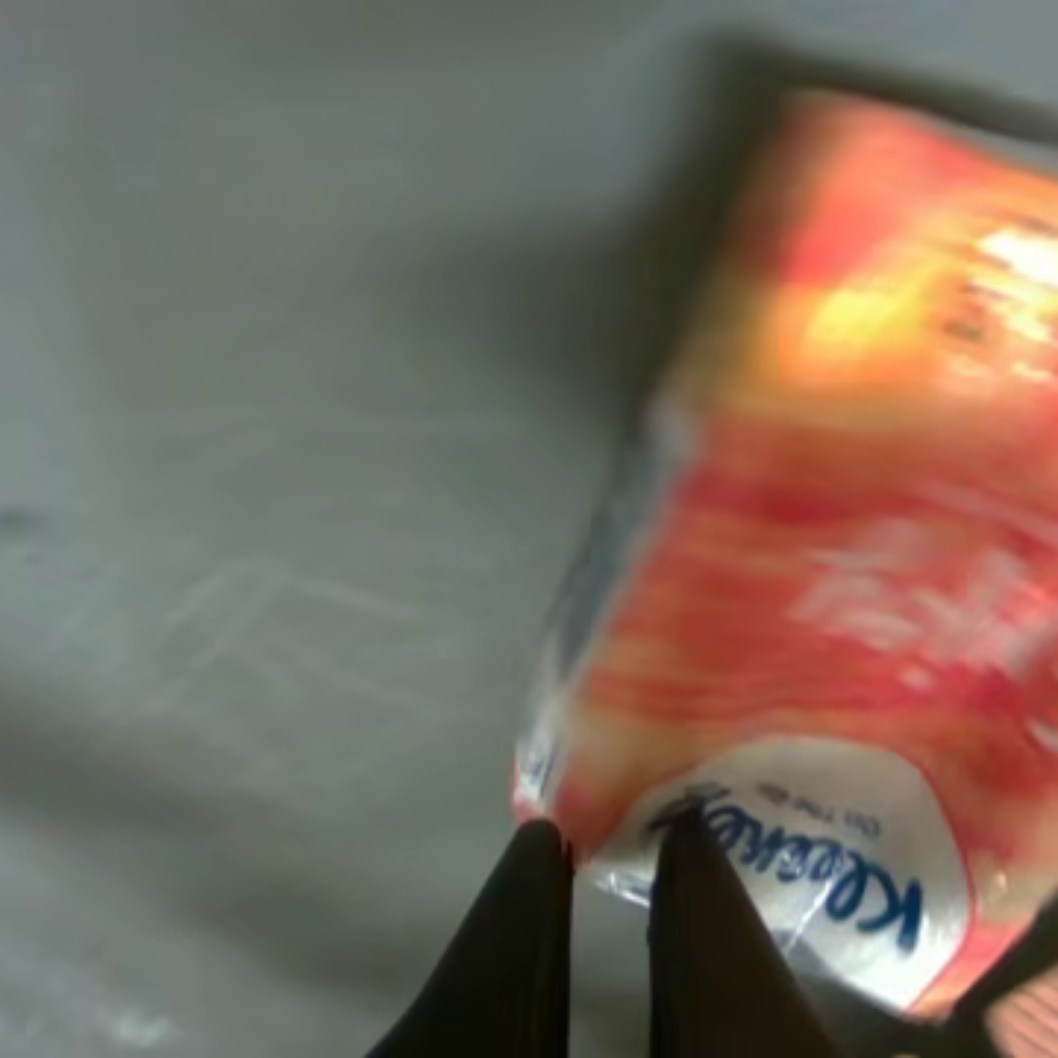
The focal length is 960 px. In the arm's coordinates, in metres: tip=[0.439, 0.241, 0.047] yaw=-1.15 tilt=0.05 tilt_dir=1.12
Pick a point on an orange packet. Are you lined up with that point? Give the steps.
Orange packet: pixel (941, 559)
Spot straight below the gripper: (585, 859)
Offset right in the picture ≈ 0.035 m
Offset up in the picture ≈ 0.028 m
Picture right, in the arm's axes = (cos(yaw), sin(yaw)) = (cos(-1.15), sin(-1.15)) = (0.408, -0.913)
Picture up, in the arm's axes = (-sin(yaw), cos(yaw)) = (0.913, 0.408)
Move = offset right * picture right + offset up * picture up = 0.035 * (0.408, -0.913) + 0.028 * (0.913, 0.408) = (0.040, -0.021) m
New position = tip + move = (0.439, 0.241) + (0.040, -0.021) = (0.479, 0.220) m
Length of the move = sqrt(0.040^2 + (-0.021)^2) = 0.045 m
Lined up (within 0.02 m)? 0.045 >= 0.02, so no
